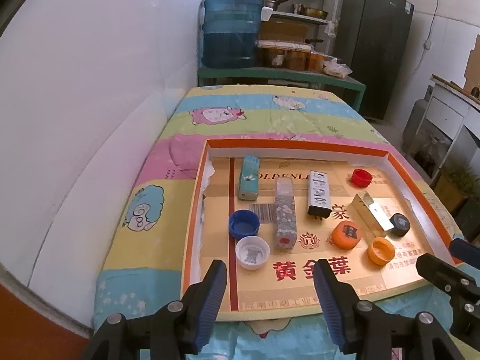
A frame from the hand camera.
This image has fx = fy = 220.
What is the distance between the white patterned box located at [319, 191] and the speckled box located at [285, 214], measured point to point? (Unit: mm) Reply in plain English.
Straight-line distance, the white patterned box located at [319, 191] to the speckled box located at [285, 214]: 62 millimeters.
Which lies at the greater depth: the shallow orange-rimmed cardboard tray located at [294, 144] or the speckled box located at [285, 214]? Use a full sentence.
Depth comparison of the shallow orange-rimmed cardboard tray located at [294, 144] and the speckled box located at [285, 214]: the farther is the shallow orange-rimmed cardboard tray.
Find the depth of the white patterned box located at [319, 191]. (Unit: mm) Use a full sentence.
Along the camera's viewing axis, the white patterned box located at [319, 191] is 247 millimeters out.
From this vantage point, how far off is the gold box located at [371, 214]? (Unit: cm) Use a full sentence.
From the viewpoint of this photo, the gold box located at [371, 214] is 23.2 centimeters away.
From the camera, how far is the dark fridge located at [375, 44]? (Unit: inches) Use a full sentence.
The dark fridge located at [375, 44] has a depth from the camera of 54.1 inches.
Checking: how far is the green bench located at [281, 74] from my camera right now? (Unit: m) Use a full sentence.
Measured from the camera, the green bench located at [281, 74] is 0.829 meters away.
